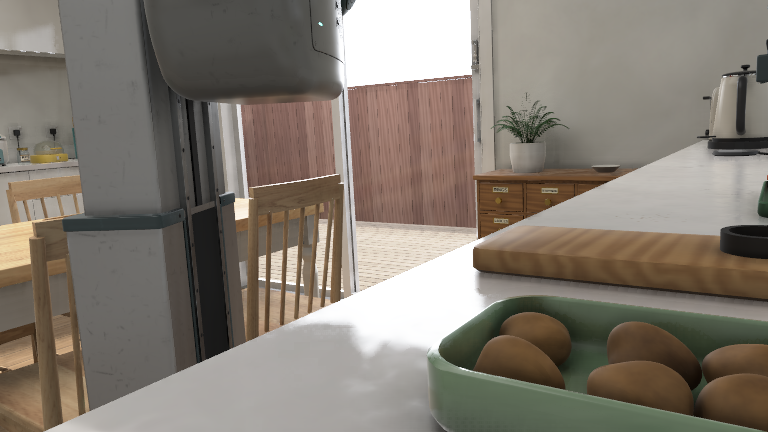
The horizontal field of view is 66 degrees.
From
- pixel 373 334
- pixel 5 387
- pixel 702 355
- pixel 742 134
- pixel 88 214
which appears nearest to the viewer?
pixel 702 355

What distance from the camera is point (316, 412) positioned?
26.0cm

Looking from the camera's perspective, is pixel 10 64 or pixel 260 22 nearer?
pixel 260 22

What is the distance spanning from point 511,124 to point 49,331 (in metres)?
2.097

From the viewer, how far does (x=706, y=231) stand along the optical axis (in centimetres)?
59.6

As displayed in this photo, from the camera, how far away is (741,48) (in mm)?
2173

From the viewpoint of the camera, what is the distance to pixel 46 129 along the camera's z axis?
4.117 m

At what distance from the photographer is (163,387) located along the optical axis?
0.294 m

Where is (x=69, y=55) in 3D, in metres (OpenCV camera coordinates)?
(-0.359, -0.183, 0.672)

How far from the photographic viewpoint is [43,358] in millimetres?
1141

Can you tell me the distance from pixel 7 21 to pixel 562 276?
13.547 feet

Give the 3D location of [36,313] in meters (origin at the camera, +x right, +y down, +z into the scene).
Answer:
(-0.661, 0.185, 1.122)

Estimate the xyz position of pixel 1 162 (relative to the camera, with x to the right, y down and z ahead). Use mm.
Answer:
(-2255, -315, 3477)

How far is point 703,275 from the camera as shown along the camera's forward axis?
0.388 metres

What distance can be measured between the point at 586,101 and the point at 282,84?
7.001 ft

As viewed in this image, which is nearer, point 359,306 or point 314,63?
point 359,306

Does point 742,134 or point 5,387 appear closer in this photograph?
point 5,387

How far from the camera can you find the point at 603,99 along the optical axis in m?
2.469

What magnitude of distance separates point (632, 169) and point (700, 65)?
18.02 inches

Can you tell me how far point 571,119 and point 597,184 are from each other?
1.419 ft

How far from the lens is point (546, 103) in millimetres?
2604

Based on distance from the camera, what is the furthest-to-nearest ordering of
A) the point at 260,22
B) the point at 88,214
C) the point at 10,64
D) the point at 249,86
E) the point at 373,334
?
the point at 10,64 > the point at 88,214 > the point at 249,86 > the point at 260,22 > the point at 373,334

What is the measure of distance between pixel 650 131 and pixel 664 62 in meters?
0.272
